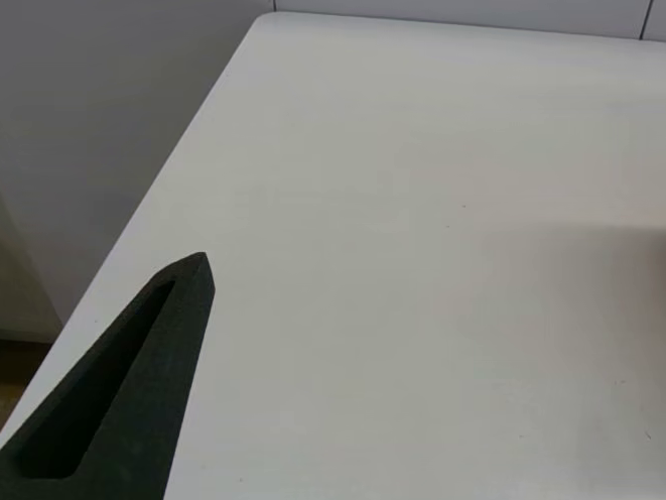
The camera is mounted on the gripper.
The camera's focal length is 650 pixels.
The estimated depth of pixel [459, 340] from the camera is 36.6 cm.
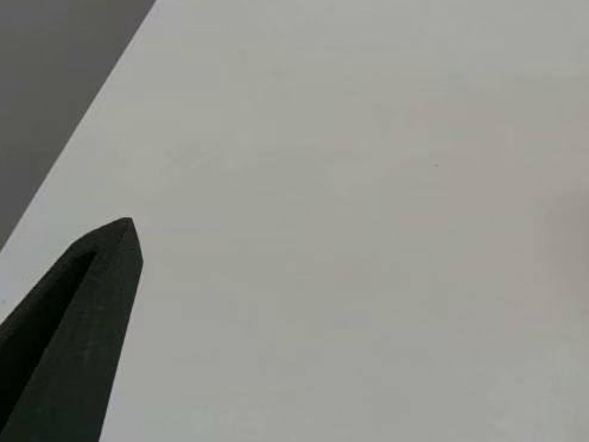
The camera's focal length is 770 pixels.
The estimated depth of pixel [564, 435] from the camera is 31.7 cm.
